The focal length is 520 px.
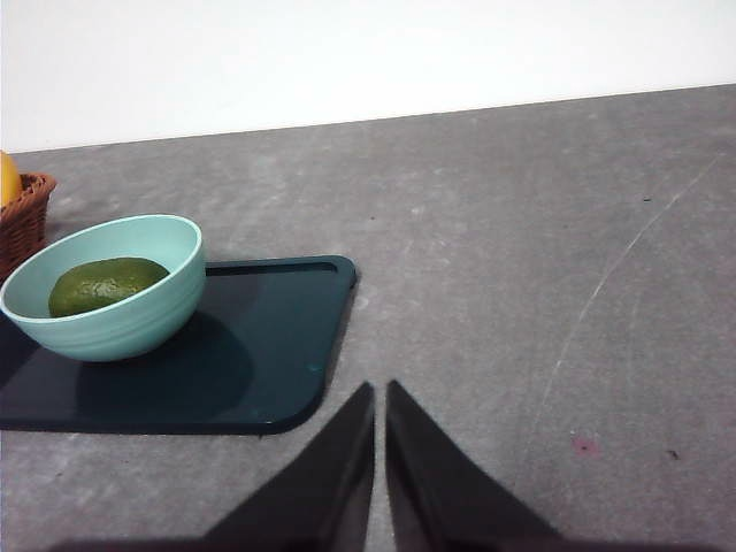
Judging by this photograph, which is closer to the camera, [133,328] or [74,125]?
[133,328]

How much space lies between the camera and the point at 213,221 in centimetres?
49.8

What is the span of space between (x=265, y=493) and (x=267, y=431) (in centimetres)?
20.3

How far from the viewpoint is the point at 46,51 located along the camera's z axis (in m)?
0.707

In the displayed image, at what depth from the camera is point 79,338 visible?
286 millimetres

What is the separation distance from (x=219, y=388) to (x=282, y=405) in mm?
46

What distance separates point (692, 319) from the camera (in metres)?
0.299

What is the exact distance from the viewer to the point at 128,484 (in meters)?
0.255

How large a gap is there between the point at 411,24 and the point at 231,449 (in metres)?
0.553

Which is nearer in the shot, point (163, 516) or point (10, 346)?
point (163, 516)

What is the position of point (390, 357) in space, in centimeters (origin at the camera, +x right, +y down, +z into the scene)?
(0.8, 4.9, 30.6)

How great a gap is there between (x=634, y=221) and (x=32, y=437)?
16.68 inches

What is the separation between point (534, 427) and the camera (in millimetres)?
251

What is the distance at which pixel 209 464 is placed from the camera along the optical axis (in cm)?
26.0

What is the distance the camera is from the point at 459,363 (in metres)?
0.294

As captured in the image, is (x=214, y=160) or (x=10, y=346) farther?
(x=214, y=160)

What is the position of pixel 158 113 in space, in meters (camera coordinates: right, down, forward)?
(-0.310, -0.228, 0.737)

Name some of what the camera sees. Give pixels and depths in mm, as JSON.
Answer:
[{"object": "avocado", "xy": [107, 284], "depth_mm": 313}, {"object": "teal bowl", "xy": [121, 323], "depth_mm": 289}]
